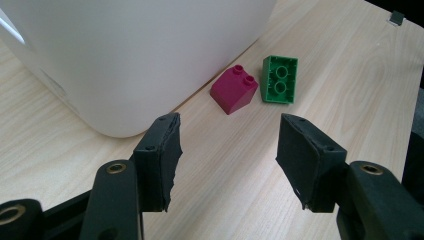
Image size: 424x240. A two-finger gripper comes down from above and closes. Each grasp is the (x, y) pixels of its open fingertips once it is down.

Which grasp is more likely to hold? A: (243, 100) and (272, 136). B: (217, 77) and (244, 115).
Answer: B

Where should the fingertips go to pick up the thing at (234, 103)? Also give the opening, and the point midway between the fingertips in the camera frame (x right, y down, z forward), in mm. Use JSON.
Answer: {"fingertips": [[214, 73], [251, 117]], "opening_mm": 64, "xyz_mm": [21, -27, 224]}

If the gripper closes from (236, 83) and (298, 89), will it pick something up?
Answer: No

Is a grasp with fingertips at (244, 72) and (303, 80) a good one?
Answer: Yes

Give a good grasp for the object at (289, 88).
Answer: [[252, 82], [299, 87]]

